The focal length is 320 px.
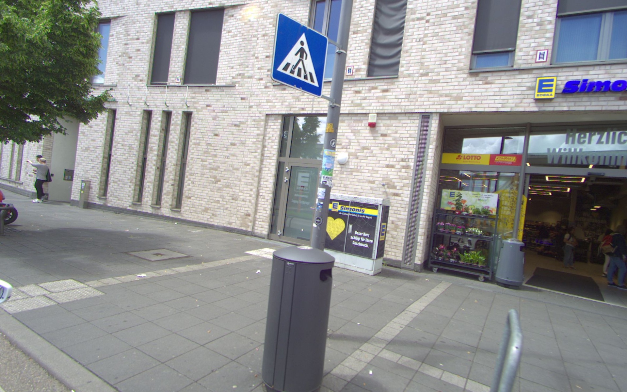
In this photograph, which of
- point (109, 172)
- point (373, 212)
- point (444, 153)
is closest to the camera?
point (373, 212)

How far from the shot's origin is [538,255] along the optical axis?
17.0m

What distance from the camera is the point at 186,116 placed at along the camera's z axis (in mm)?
11140

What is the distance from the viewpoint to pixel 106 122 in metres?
12.2

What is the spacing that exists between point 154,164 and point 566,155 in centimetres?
1194

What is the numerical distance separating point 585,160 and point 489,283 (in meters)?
3.23

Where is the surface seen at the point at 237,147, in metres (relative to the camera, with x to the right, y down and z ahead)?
(-2.44, -1.74, 10.16)

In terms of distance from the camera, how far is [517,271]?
687cm

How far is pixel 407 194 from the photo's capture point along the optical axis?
25.6 feet

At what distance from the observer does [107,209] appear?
12026mm

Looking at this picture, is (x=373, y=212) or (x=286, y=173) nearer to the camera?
(x=373, y=212)

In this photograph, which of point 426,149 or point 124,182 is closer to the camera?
point 426,149

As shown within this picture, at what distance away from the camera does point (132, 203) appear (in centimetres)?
1159

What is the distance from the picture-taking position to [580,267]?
44.3 ft

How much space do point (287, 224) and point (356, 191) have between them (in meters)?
3.36

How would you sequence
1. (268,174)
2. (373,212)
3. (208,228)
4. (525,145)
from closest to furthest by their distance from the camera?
(373,212) < (525,145) < (268,174) < (208,228)

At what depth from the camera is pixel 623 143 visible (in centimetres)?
656

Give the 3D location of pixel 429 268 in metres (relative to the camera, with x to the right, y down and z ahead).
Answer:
(2.89, 1.55, 8.11)

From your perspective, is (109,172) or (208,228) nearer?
(208,228)

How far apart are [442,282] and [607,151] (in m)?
4.41

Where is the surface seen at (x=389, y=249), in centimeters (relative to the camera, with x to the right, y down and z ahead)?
(184, 105, 792)

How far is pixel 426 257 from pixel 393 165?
2.45 metres

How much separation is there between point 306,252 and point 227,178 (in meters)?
3.77
